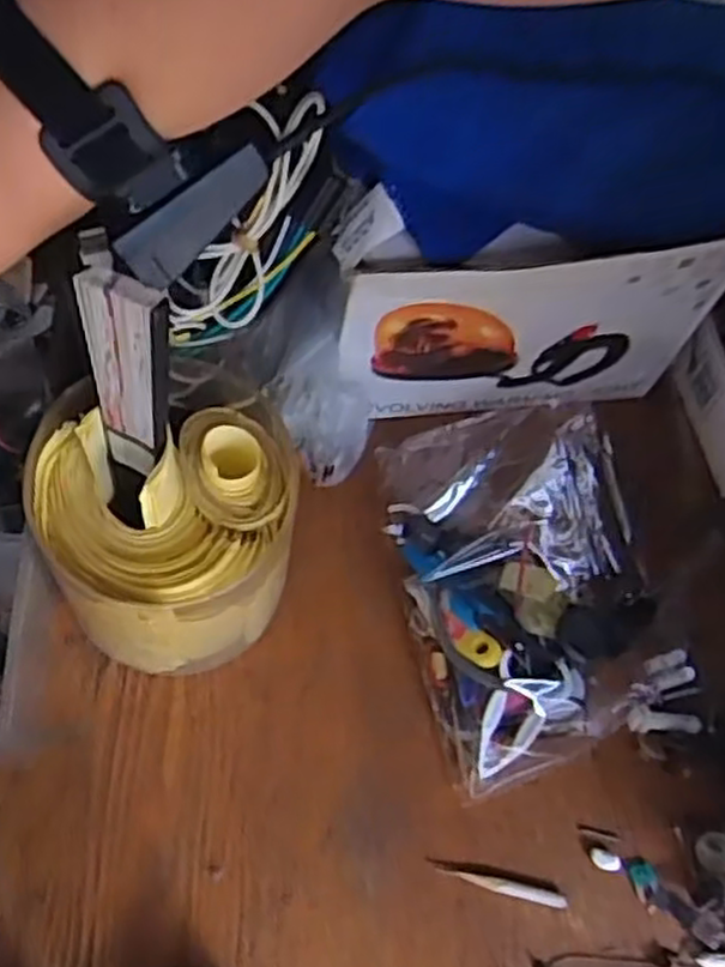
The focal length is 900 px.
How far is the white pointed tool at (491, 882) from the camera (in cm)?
45.2
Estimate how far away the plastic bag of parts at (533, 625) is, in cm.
48.7
